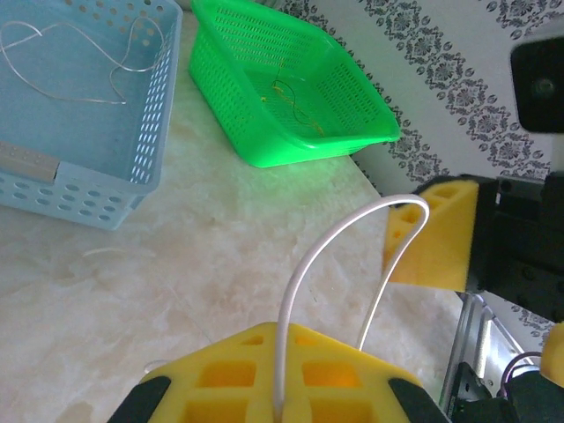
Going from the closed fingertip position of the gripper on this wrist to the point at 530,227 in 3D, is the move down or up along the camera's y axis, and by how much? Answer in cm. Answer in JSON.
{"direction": "up", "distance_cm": 2.8}

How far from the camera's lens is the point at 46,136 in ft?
1.020

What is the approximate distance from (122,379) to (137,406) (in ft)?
0.774

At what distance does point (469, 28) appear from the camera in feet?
1.865

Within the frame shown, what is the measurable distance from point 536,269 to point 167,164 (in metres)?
0.340

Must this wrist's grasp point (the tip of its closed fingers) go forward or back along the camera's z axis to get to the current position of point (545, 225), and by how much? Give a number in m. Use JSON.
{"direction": "forward", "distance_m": 0.064}

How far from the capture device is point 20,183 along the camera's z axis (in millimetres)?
241

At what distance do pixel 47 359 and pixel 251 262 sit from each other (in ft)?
0.674

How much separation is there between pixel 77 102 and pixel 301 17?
21.22 inches

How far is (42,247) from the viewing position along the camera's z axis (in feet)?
0.873

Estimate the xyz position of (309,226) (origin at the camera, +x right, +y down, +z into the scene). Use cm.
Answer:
(4.7, 1.6, 48.4)

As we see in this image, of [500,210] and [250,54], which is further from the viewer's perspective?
[250,54]

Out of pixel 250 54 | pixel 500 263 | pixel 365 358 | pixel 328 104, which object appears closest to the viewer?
pixel 365 358

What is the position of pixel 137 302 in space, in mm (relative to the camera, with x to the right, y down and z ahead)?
(-116, 74, 288)

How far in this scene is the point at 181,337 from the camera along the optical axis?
0.968ft

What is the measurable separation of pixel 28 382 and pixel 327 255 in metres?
0.346

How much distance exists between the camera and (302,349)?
75 mm

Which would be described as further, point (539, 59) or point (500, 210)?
point (500, 210)

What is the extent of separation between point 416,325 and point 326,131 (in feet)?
1.210

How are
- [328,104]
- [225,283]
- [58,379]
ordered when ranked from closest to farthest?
[58,379]
[225,283]
[328,104]

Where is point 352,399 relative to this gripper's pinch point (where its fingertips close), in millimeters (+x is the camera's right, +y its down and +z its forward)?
(12, -3, -35)

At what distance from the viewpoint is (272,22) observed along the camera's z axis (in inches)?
21.75

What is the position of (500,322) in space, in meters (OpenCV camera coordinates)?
(0.451, 0.217, 0.691)

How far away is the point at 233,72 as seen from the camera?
15.57 inches

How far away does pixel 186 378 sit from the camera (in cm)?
6.4

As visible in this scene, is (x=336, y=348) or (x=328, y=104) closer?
(x=336, y=348)

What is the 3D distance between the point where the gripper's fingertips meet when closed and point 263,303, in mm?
281
